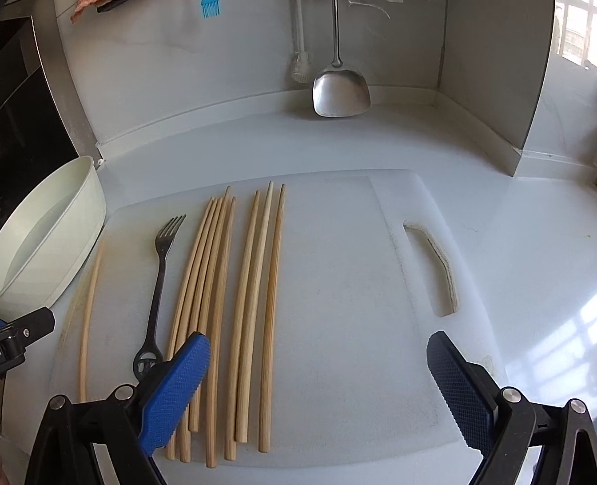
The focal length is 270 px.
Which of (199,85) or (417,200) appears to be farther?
(199,85)

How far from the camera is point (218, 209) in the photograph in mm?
265

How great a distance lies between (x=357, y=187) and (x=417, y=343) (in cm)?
16.9

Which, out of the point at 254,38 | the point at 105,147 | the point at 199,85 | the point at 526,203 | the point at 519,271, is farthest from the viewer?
the point at 105,147

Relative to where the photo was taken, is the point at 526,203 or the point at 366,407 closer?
the point at 366,407

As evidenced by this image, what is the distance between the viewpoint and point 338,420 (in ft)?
0.442

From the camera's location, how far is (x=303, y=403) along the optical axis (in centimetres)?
14.4

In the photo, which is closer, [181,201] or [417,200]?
[417,200]

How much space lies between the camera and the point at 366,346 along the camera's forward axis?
0.540ft

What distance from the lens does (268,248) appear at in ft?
0.744

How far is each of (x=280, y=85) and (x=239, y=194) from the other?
0.300 m

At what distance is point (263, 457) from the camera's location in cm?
12.3

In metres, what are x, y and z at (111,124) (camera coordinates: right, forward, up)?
(-0.406, 0.448, 0.262)

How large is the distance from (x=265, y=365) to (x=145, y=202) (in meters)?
0.269

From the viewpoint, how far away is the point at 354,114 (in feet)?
1.363

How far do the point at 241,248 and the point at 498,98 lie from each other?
0.426 meters

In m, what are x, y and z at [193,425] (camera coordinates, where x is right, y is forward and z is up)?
(-0.069, 0.133, -0.111)

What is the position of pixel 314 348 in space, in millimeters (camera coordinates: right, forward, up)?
(10, 168, -69)

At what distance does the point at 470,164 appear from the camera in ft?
1.048

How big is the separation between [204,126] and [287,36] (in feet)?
0.757

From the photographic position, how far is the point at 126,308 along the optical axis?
20.5 centimetres

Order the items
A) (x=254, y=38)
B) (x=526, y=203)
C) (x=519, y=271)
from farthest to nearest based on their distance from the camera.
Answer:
(x=254, y=38) → (x=526, y=203) → (x=519, y=271)

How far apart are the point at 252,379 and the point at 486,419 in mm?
140
